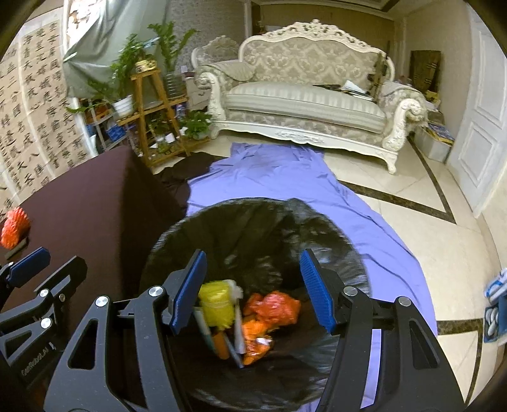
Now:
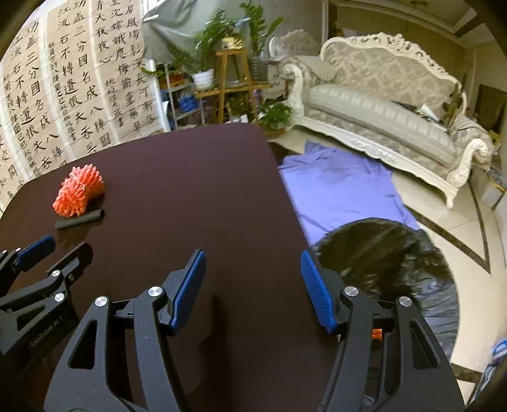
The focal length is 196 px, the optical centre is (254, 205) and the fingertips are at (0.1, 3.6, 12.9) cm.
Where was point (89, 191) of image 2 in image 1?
[19, 226]
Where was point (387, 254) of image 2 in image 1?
[263, 233]
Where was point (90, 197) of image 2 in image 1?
[20, 231]
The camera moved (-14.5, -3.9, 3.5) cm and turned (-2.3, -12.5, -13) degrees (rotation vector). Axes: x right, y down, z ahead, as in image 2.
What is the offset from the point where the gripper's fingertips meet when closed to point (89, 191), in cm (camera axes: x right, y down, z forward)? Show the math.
Match in image 1: (19, 226)
Lens distortion: too large to triangulate
Estimated depth ≈ 17.6 cm
Right of the camera ≈ -20.2 cm
Down from the camera ≈ -1.7 cm
From the fingertips = (right, down, depth) - fingertips = (-20.2, -1.7, 17.6) - (0.1, 3.6, 12.9) = (-20.3, -5.3, 4.7) cm
Would the fingertips close on that exact spot? no
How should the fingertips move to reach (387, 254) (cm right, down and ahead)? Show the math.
Match in image 1: (263, 233)
Lens distortion: too large to triangulate
Estimated depth ≈ 25.8 cm
Right of the camera ≈ 21.5 cm
Down from the camera ≈ 7.9 cm
From the fingertips = (right, down, depth) - fingertips = (21.5, 7.9, 25.8) - (0.1, 3.6, 12.9) = (21.4, 4.3, 12.9) cm
Would the fingertips close on that exact spot? no
